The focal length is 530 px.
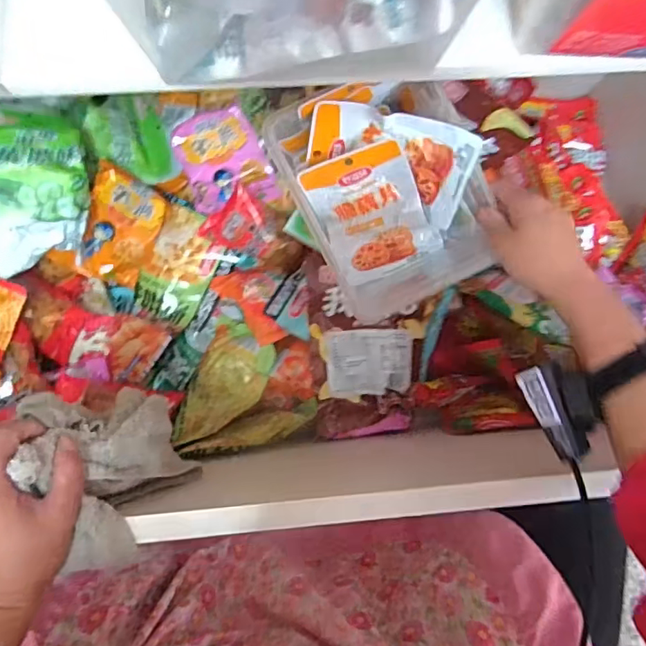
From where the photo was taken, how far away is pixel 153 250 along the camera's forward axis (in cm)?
79.0

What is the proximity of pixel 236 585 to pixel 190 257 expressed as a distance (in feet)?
1.458

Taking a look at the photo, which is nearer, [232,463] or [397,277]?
[397,277]

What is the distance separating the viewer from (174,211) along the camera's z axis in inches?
31.40

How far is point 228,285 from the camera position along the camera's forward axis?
79.1 cm

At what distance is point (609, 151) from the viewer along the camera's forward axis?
899 mm

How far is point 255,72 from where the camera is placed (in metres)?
0.299

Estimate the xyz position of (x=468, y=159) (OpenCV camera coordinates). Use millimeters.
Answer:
(128, -144, 455)

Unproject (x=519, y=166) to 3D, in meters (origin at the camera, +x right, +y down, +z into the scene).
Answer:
(0.282, -0.226, 0.744)

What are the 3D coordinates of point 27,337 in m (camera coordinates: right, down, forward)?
(-0.381, 0.017, 0.707)

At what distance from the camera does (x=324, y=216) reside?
0.503 m

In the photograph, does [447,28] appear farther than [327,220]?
No

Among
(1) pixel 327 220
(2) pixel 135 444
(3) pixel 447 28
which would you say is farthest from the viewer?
(1) pixel 327 220

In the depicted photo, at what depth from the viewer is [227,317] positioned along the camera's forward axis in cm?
80.3

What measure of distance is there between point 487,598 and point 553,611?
52 mm

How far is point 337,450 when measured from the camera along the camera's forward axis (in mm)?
712

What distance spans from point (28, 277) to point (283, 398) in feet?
1.226

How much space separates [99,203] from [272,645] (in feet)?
1.851

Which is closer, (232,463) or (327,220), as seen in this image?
(327,220)

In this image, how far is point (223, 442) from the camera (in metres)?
0.679

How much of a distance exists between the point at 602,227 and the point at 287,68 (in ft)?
2.434

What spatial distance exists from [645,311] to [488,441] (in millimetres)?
338

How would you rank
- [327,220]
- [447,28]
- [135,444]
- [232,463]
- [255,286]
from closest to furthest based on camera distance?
[447,28] → [135,444] → [327,220] → [232,463] → [255,286]
